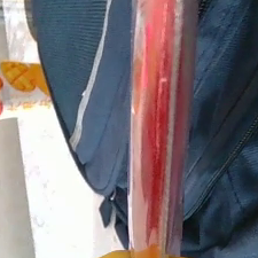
How far does the flat red packet at (157, 60) lie from the point of view of this shot?
Options: 34 mm | 136 mm | 68 mm
Answer: 68 mm
How far is pixel (170, 166) from where the picture was taken?
Options: 72 mm | 153 mm
Answer: 72 mm
How far is pixel (18, 29) from the flat red packet at (157, 60)?
Options: 1574 mm | 773 mm
Answer: 773 mm
What's nearer the camera in this picture, pixel (88, 248) or pixel (35, 199)?
Options: pixel (88, 248) | pixel (35, 199)
Answer: pixel (88, 248)
